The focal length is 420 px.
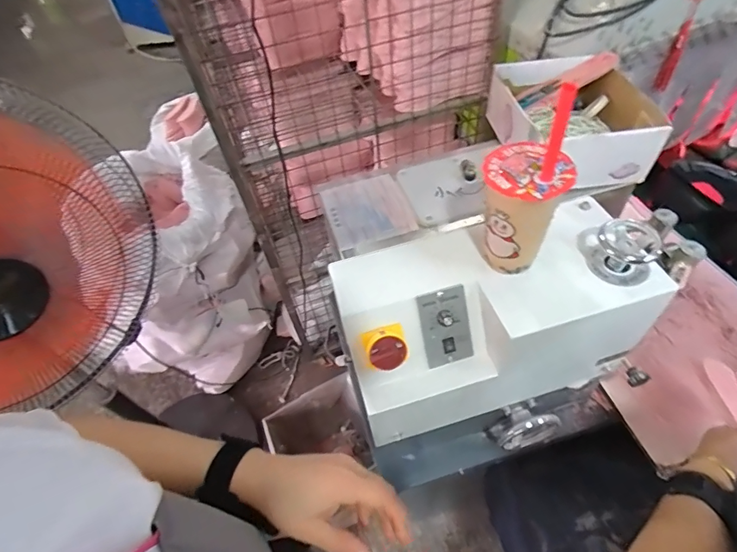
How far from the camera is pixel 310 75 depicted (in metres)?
1.05

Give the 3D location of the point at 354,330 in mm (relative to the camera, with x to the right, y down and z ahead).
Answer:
(-17, 66, 513)

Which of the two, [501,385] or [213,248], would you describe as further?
[213,248]

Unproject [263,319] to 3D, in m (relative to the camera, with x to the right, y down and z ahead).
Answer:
(-0.326, 0.136, 1.318)

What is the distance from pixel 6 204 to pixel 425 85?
722 mm

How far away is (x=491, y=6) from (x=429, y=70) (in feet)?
0.51

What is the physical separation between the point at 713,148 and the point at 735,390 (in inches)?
30.55

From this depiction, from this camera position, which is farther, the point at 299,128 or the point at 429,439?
the point at 299,128

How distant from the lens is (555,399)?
68.6cm

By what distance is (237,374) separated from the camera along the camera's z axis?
4.658 ft

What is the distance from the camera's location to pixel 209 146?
6.561ft

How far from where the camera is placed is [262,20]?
66.3 centimetres

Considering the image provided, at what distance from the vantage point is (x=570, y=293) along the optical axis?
49.0 centimetres

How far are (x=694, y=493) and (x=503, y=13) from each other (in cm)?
83.0

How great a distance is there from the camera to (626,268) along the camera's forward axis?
1.651 feet

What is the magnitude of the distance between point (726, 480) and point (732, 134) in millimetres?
928

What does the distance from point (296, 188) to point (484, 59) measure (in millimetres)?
483

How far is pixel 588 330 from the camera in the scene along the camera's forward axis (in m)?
0.50

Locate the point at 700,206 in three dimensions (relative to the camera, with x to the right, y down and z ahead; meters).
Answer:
(0.712, -0.149, 0.908)

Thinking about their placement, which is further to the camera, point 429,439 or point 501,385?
point 429,439

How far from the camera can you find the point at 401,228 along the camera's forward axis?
605mm

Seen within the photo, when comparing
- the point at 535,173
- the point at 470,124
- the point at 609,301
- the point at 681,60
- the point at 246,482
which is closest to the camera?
the point at 246,482

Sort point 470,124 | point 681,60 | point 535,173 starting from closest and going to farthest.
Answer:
point 535,173 → point 681,60 → point 470,124
